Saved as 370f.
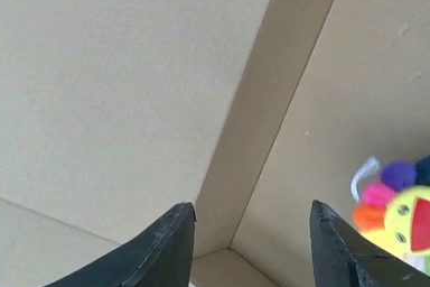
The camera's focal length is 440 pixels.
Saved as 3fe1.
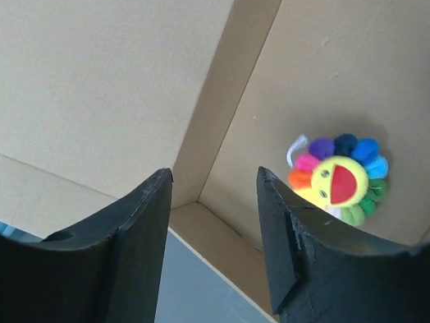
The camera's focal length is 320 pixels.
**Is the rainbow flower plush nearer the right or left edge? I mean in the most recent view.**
Right.

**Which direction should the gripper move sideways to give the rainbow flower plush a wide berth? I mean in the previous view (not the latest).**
Left.

